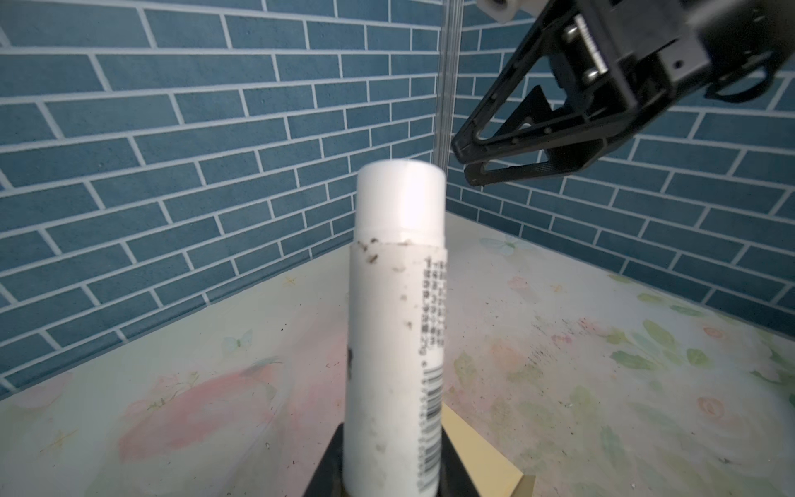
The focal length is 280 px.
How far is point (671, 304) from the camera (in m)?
0.463
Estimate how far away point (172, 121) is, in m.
0.389
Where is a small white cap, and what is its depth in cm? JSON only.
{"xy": [401, 187], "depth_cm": 6.5}
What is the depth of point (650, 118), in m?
0.141
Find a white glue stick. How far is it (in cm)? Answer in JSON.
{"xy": [398, 254], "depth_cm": 6.3}
